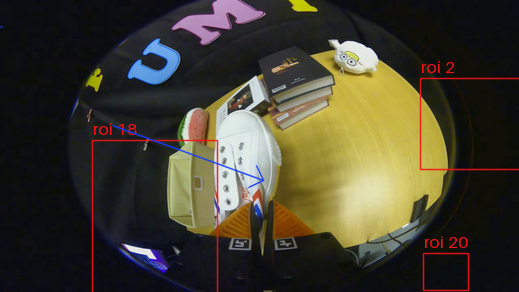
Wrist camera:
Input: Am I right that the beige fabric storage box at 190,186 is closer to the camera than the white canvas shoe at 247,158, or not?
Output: No
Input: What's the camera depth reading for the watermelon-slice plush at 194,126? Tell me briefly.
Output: 549 mm, roughly.
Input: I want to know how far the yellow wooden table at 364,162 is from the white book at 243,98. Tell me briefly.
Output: About 437 mm apart.
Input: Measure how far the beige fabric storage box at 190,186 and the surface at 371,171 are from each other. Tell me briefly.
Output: About 426 mm apart.
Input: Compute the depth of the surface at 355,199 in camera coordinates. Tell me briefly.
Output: Depth: 232 mm.
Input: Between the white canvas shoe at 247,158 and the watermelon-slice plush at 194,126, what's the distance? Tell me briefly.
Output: Approximately 527 mm.
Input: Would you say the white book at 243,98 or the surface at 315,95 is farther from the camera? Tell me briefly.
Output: The white book at 243,98 is further away.
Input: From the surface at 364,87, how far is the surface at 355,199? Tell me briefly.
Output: About 359 mm.
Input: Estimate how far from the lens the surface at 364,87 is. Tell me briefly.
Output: Close to 260 mm.
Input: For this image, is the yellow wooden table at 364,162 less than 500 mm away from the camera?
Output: Yes
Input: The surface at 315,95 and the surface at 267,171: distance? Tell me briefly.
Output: Estimated: 274 mm.
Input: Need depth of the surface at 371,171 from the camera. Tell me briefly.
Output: 224 mm, roughly.
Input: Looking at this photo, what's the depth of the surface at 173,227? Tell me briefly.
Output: Maybe 733 mm.
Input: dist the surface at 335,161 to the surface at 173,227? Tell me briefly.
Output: Roughly 1234 mm in a straight line.
